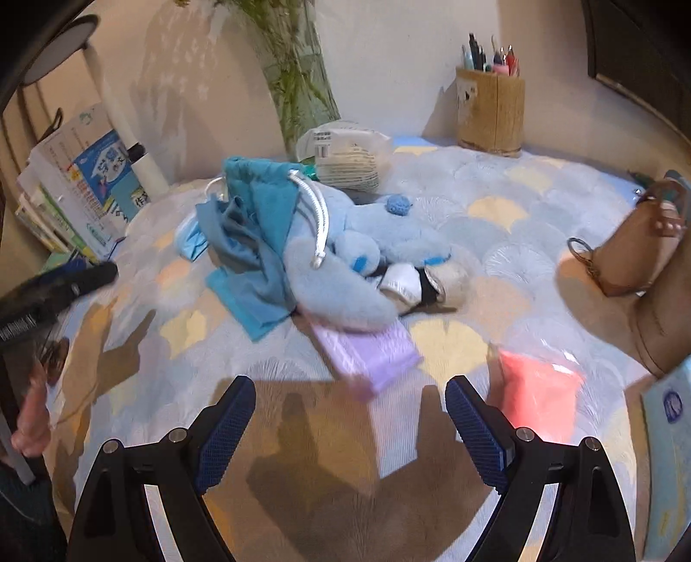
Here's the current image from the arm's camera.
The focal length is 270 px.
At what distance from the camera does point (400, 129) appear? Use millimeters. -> 333 millimeters
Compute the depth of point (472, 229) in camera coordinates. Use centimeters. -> 19.0 centimeters
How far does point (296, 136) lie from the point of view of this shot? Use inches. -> 12.1 inches
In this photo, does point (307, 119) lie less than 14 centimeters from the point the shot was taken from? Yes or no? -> no
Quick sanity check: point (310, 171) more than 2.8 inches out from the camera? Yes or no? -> yes
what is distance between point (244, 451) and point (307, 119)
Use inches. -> 14.5 inches
